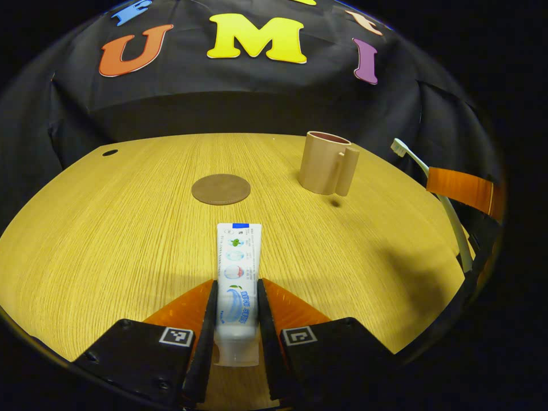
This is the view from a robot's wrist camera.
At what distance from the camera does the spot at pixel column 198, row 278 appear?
0.147 metres.
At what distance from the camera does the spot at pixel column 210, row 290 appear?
0.119 metres.
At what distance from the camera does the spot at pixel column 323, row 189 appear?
0.306 metres.
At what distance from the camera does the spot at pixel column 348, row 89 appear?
0.552 metres.
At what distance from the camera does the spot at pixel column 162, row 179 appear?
0.287 metres.
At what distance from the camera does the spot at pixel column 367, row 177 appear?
0.428 metres.
